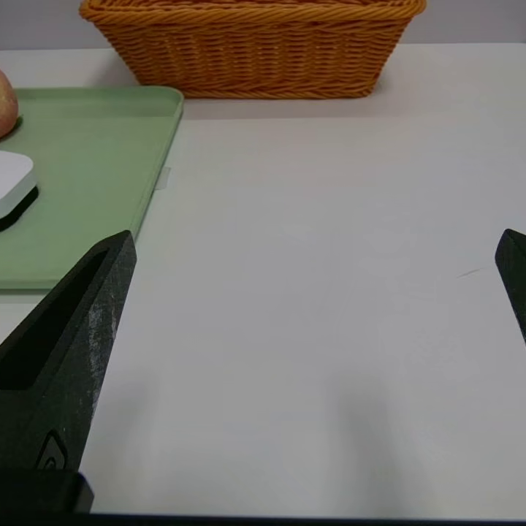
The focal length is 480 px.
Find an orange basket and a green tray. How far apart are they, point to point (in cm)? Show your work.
Orange basket: at (215, 48), depth ≈ 40.9 cm
Green tray: at (92, 136), depth ≈ 40.1 cm
Difference across the image ≈ 13.0 cm
Depth difference = 40.9 - 40.1 = 0.8 cm
Total distance = √(difference across the image² + depth difference²) = √(13.0² + 0.8²) = 13.0 cm
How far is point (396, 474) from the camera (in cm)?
18.7
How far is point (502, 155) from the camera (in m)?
0.370
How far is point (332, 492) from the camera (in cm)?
18.2
